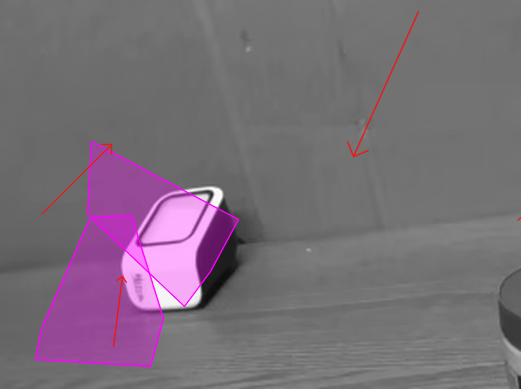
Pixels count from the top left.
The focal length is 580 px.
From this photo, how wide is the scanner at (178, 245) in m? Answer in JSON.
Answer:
{"result_m": 0.12}
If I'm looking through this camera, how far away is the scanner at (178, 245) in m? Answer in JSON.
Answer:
{"result_m": 0.58}
